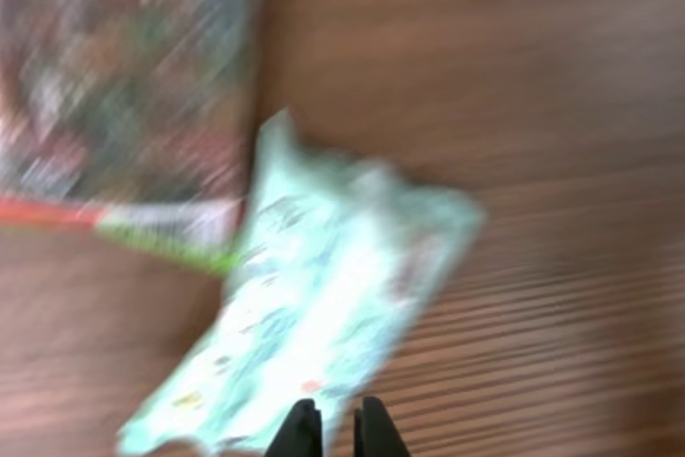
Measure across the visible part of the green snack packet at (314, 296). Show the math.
Physical span ≈ 13.1 cm
Edge pixels: (243, 450), (378, 162)
Span in the image = √((378 − 243)² + (450 − 162)²) = 318 px
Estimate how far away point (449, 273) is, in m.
0.222
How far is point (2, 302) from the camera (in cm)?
19.3
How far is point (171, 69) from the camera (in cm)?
17.5
